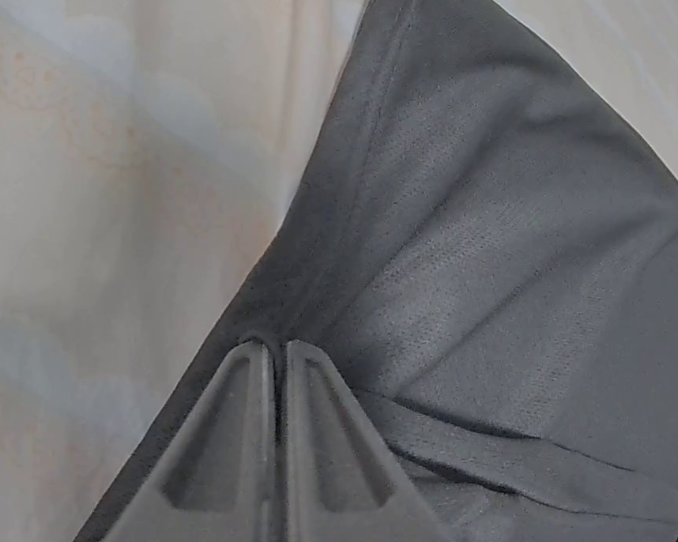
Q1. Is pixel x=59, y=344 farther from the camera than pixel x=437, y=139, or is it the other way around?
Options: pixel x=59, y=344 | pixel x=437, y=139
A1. pixel x=437, y=139

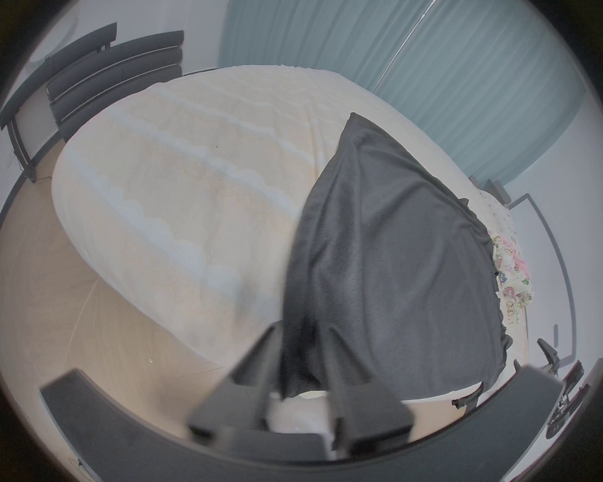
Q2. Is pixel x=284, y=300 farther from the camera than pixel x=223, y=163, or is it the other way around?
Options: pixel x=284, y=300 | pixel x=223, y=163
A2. pixel x=223, y=163

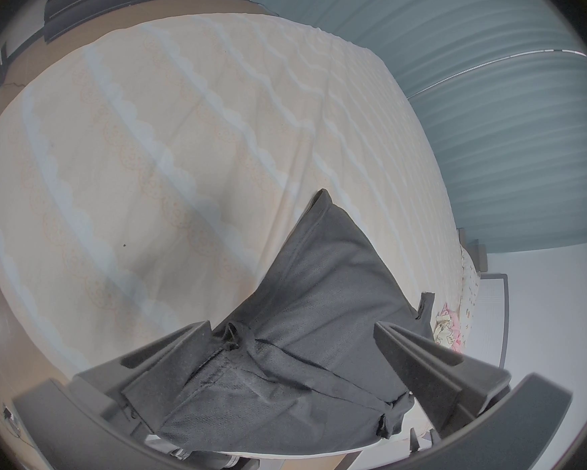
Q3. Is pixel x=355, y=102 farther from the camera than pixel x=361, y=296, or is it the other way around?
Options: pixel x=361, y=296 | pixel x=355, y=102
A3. pixel x=355, y=102

